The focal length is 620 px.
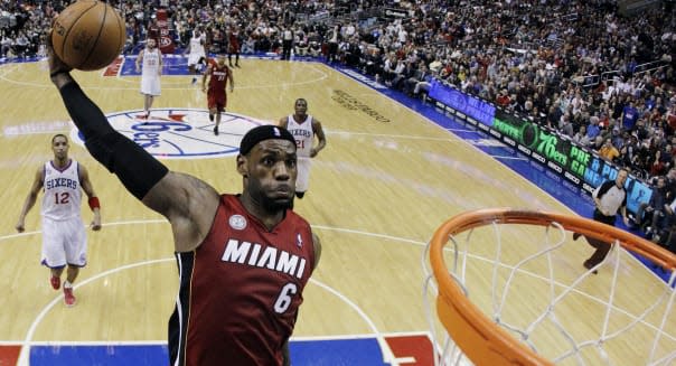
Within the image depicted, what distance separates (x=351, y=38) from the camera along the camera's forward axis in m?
26.0

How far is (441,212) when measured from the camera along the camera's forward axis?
9.70m

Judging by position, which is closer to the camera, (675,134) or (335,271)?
(335,271)

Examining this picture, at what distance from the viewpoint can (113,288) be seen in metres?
6.64

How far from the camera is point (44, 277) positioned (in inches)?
267

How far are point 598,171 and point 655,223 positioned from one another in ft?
6.71

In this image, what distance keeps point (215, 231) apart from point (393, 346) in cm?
403

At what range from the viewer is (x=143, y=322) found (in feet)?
19.7

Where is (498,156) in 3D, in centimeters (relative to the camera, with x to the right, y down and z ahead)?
(349, -58, 1355)

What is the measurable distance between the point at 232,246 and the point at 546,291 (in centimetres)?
599

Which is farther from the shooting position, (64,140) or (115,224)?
(115,224)

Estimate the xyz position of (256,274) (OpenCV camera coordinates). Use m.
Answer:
(-0.30, 0.34, 2.29)

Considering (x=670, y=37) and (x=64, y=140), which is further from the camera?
(x=670, y=37)

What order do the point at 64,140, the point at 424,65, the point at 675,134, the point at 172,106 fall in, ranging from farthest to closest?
the point at 424,65 > the point at 172,106 > the point at 675,134 > the point at 64,140

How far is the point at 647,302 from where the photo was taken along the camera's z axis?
7477 millimetres

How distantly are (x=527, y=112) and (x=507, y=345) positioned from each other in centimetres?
1361

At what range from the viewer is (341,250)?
8000 millimetres

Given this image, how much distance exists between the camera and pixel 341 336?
602 cm

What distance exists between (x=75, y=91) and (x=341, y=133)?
12.0m

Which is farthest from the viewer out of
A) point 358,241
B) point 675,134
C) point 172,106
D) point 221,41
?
point 221,41

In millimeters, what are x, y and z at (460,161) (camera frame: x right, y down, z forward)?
(2510, -436, 12773)

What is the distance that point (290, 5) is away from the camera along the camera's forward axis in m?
31.2

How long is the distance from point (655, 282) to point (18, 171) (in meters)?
9.77
